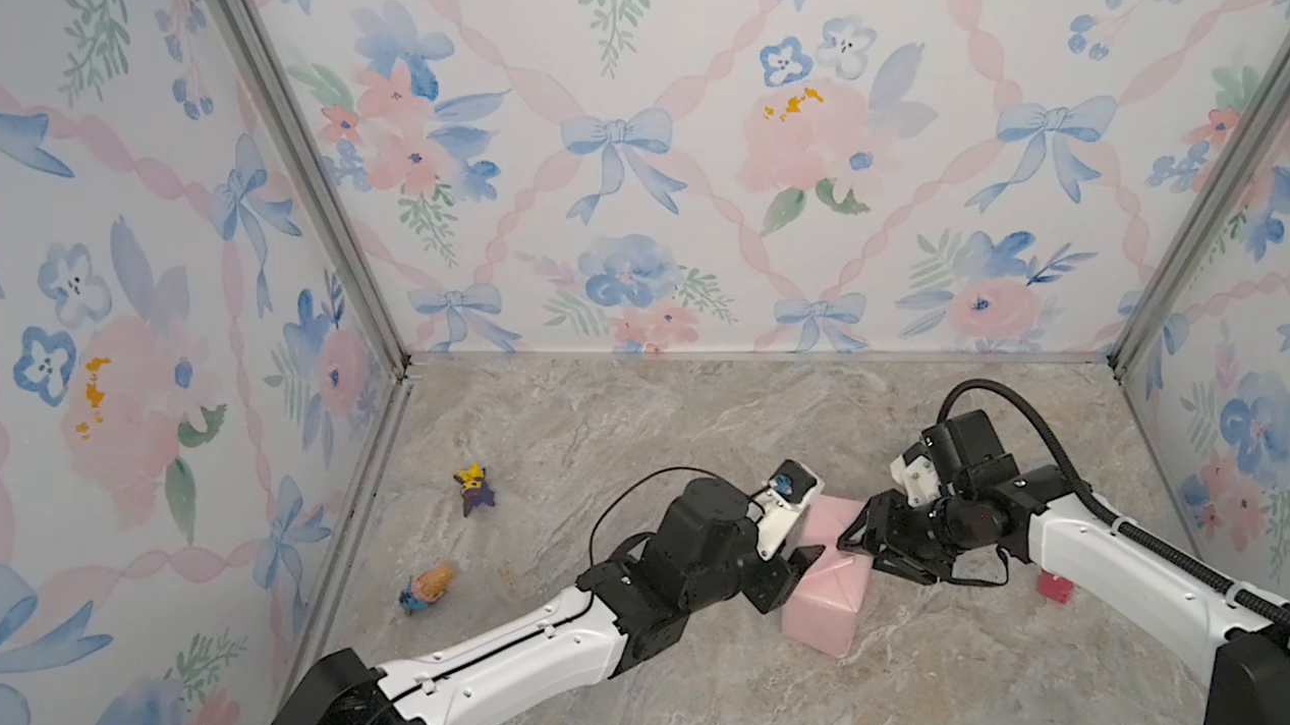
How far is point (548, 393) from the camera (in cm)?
120.1
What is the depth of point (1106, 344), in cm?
128.7
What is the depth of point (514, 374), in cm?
122.9
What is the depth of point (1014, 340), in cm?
127.8
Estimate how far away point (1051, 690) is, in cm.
90.2
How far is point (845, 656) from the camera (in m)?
0.924
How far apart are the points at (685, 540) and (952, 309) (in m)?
0.783
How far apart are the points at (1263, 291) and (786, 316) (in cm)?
64.3
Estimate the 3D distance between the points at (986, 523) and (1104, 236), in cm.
68.2
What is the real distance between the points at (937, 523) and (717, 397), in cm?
51.8
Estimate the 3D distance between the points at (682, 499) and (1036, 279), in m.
0.817
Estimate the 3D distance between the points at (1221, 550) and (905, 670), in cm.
50.7
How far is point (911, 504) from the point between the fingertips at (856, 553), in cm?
10.4
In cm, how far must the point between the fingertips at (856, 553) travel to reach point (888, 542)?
11.2
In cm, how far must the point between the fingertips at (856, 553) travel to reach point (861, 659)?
14.2
